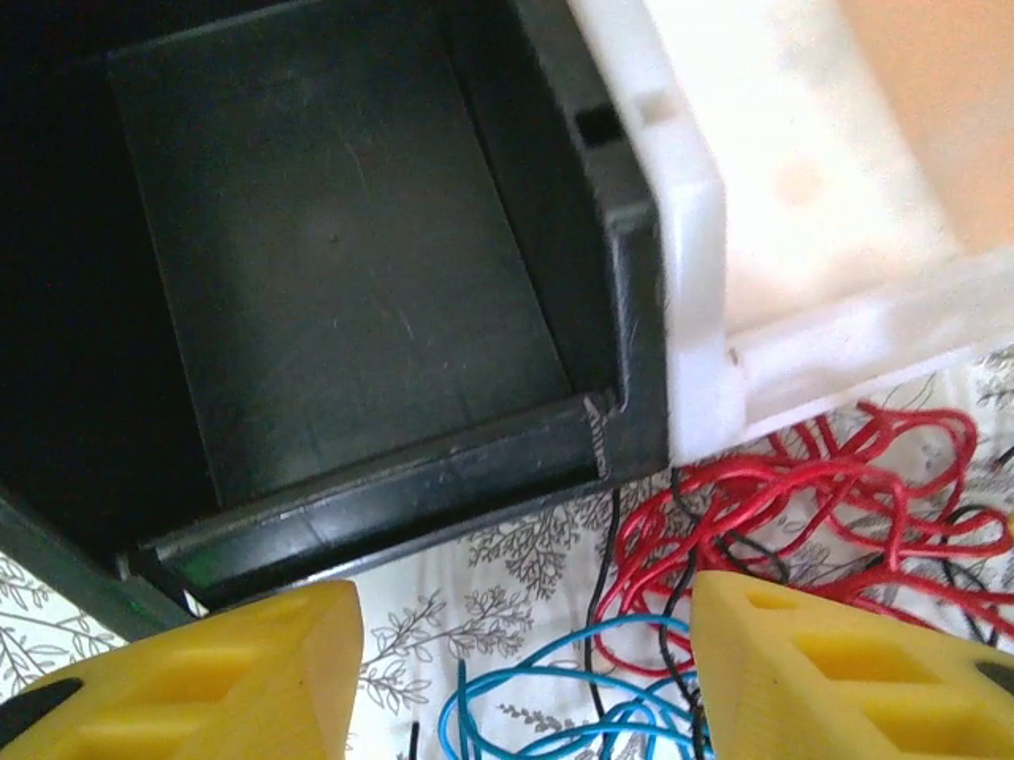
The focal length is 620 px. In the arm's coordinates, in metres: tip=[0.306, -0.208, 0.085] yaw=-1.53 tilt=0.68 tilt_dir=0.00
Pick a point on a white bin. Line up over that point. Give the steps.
White bin: pixel (761, 190)
Going straight down, the gripper lands at: (514, 572)
Gap right in the picture: about 0.073 m
Gap up in the picture: about 0.105 m
Picture right, in the arm's axes = (cos(yaw), sin(yaw)) = (cos(-1.53), sin(-1.53)) = (0.041, -0.999)
Picture up, in the arm's axes = (-sin(yaw), cos(yaw)) = (0.999, 0.041)
Move = gap right * picture right + gap up * picture up = 0.073 * (0.041, -0.999) + 0.105 * (0.999, 0.041) = (0.108, -0.069) m
Goal = tip + move = (0.306, -0.208) + (0.108, -0.069) = (0.414, -0.277) m
Distance to move = sqrt(0.108^2 + (-0.069)^2) = 0.128 m
Lined up before the move (within 0.02 m)? 0.128 >= 0.02, so no
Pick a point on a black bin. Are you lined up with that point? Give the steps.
Black bin: pixel (319, 238)
Going straight down, the gripper lands at: (514, 572)
Gap right in the picture: about -0.054 m
Gap up in the picture: about 0.091 m
Picture right, in the arm's axes = (cos(yaw), sin(yaw)) = (cos(-1.53), sin(-1.53)) = (0.041, -0.999)
Picture up, in the arm's axes = (-sin(yaw), cos(yaw)) = (0.999, 0.041)
Move = gap right * picture right + gap up * picture up = -0.054 * (0.041, -0.999) + 0.091 * (0.999, 0.041) = (0.089, 0.058) m
Goal = tip + move = (0.306, -0.208) + (0.089, 0.058) = (0.395, -0.150) m
Distance to move = sqrt(0.089^2 + 0.058^2) = 0.106 m
Lined up (within 0.02 m)? 0.106 >= 0.02, so no
